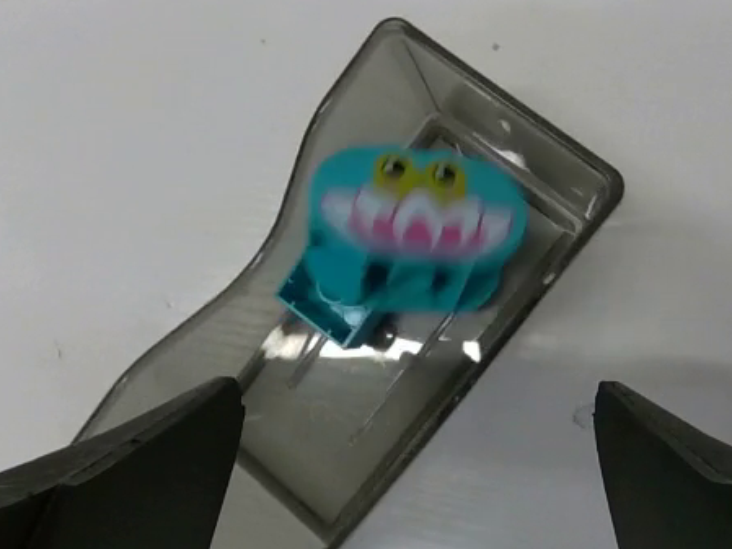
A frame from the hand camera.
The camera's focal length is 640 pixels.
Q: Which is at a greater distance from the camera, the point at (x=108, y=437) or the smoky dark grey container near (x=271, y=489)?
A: the smoky dark grey container near (x=271, y=489)
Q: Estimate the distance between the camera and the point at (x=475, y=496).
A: 8.6 inches
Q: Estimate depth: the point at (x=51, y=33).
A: 11.1 inches
